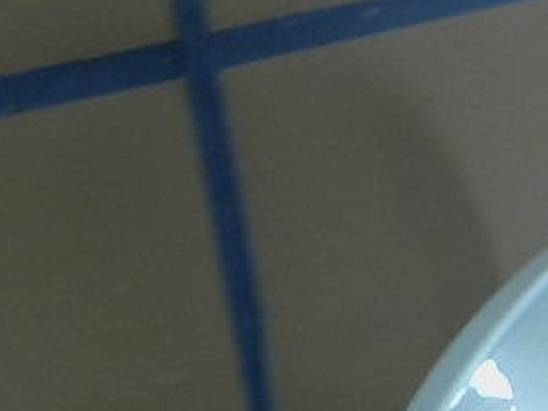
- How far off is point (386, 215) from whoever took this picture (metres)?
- 0.228 metres
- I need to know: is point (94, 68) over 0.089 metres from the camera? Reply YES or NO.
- YES
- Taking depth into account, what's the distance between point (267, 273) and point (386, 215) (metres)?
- 0.033 metres
